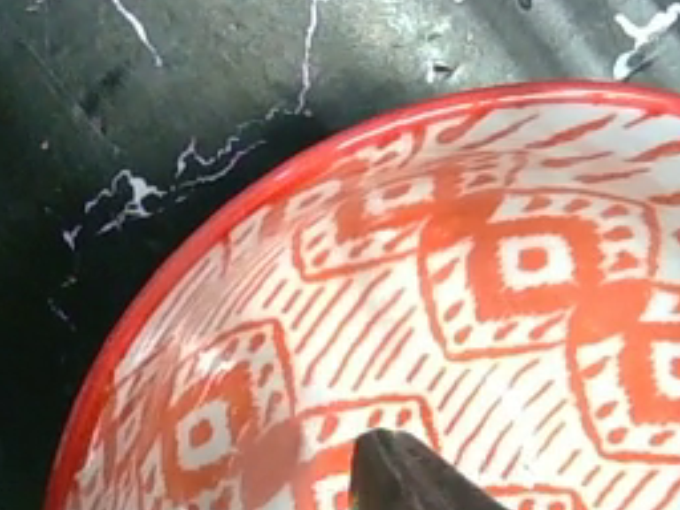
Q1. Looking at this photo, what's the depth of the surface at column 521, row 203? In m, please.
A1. about 0.151 meters

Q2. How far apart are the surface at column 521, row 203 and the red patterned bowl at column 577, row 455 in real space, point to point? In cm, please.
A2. about 4.7 centimeters

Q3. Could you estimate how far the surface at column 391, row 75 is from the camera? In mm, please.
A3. about 170 millimeters

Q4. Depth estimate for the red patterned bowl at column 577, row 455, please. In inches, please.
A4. about 6.8 inches

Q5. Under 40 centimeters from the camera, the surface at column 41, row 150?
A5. yes

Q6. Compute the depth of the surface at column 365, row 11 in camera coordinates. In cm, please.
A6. about 16.7 centimeters

